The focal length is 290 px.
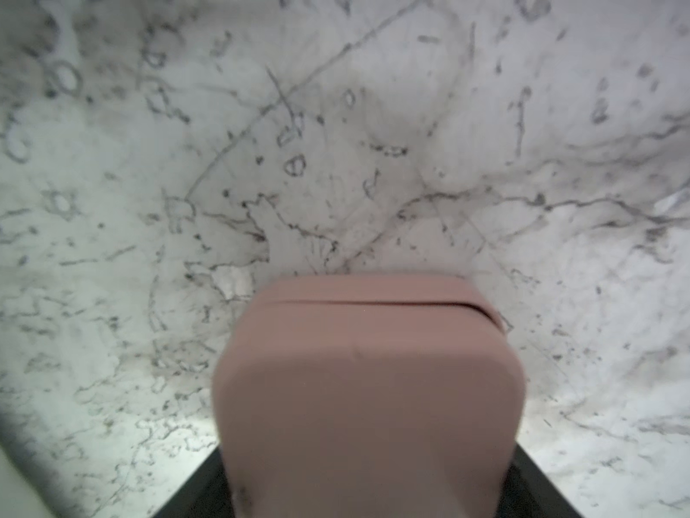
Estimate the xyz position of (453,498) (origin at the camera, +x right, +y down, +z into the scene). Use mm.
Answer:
(26, 53, 67)

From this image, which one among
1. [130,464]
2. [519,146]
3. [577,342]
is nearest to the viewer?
[519,146]

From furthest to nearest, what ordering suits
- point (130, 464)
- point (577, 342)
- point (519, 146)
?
point (130, 464) > point (577, 342) > point (519, 146)

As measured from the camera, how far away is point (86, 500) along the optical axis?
4.56 inches

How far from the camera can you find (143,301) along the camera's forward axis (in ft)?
0.265

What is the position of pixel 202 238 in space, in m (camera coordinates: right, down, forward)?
(-0.035, -0.005, 0.073)

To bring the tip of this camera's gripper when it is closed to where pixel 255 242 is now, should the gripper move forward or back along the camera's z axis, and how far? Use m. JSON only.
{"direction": "back", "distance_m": 0.021}

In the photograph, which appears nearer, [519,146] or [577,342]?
[519,146]

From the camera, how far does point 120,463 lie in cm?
10.7

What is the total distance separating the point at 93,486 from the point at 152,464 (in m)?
0.027

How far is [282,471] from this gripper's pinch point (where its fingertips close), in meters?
0.035

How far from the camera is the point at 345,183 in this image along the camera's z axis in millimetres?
67

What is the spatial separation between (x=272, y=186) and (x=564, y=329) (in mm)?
91

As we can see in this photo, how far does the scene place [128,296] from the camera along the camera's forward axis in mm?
80

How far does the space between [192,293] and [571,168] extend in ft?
0.326

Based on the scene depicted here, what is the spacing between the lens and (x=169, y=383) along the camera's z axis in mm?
93

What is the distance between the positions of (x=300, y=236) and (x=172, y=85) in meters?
0.038

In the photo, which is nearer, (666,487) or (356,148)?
(356,148)

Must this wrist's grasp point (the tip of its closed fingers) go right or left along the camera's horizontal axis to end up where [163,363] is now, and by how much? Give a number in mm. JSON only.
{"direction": "left", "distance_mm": 58}

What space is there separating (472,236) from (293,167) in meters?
0.047

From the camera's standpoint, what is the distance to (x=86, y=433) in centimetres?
10.1

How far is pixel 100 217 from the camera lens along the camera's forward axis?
71mm

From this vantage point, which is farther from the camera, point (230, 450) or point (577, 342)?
point (577, 342)

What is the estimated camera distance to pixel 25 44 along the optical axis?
0.057 meters

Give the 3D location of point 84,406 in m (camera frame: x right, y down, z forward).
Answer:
(-0.084, 0.045, 0.096)

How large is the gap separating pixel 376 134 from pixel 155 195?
5.2 cm

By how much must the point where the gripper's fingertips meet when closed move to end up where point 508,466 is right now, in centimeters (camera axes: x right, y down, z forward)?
(3.4, -0.7, -3.0)
